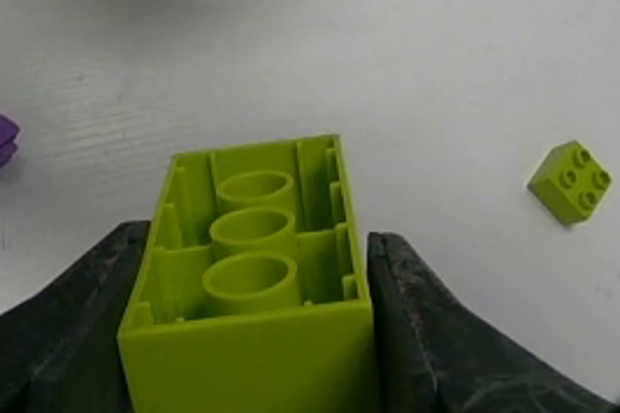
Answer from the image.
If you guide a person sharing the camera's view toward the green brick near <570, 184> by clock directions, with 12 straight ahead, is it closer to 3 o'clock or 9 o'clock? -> 3 o'clock
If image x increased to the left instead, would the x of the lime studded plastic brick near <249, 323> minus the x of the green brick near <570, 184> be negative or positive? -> positive
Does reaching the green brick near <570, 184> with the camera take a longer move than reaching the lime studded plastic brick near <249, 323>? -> yes
